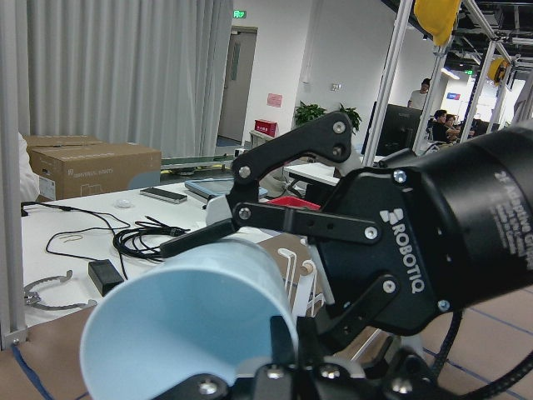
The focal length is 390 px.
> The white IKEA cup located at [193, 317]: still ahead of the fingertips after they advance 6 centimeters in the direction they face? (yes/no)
no
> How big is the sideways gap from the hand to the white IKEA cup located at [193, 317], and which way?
Around 2.0 inches left.
